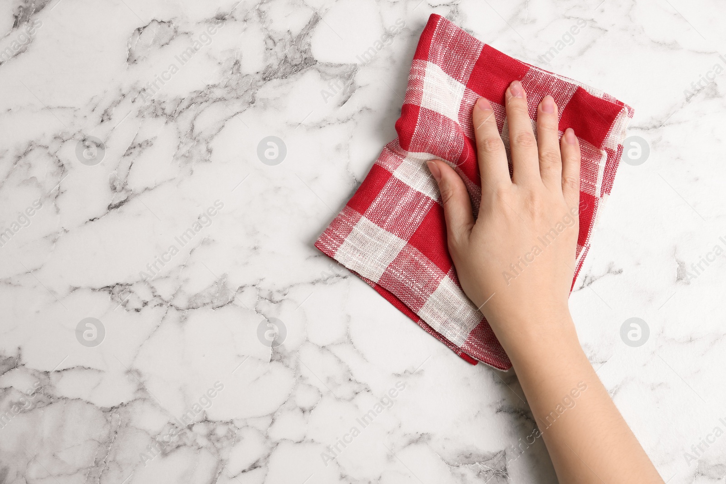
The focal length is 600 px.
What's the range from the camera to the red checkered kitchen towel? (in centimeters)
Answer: 38.7 cm.
